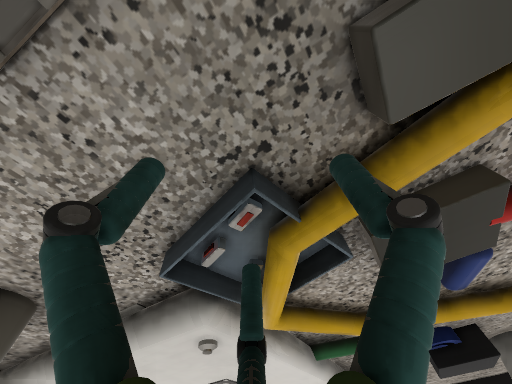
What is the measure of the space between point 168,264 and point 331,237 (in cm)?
13.6

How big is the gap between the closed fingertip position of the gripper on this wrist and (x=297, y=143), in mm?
56

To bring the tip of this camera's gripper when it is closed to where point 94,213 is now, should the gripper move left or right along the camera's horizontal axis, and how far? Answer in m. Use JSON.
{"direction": "left", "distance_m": 0.048}

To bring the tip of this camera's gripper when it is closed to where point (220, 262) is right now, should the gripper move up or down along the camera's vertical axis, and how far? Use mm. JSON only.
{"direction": "down", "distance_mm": 60}

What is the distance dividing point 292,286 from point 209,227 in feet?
0.391

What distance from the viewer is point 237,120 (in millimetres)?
133

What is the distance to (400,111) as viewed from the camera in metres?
0.112

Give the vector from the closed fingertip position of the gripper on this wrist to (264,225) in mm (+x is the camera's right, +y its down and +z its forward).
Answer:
(11, 19, 58)

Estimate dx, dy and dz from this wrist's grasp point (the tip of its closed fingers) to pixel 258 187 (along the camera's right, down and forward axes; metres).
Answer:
(0.006, -0.013, 0.008)

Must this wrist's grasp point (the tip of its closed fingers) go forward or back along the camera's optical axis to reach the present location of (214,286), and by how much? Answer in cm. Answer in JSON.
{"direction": "forward", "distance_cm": 8.2}

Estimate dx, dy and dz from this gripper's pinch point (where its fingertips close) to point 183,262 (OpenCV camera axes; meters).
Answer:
(-0.064, 0.057, 0.075)

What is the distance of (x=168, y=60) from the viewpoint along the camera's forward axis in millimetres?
111

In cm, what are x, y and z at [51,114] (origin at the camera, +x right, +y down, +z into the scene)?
(-11.5, -4.4, 12.1)

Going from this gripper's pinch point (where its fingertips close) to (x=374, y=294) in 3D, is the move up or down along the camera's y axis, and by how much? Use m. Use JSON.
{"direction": "down", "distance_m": 0.018}

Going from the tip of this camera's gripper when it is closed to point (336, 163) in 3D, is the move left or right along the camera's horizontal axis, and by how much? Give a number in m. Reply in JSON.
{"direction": "right", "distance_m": 0.044}

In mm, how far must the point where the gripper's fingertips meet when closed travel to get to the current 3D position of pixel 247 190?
14

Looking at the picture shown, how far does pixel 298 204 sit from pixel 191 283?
0.120m

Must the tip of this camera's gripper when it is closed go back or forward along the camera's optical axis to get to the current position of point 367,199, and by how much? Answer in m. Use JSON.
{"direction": "back", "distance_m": 0.050}

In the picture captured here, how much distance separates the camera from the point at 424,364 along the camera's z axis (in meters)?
0.046

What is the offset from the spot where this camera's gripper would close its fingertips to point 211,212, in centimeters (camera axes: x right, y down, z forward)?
(-3.0, 0.6, 3.6)
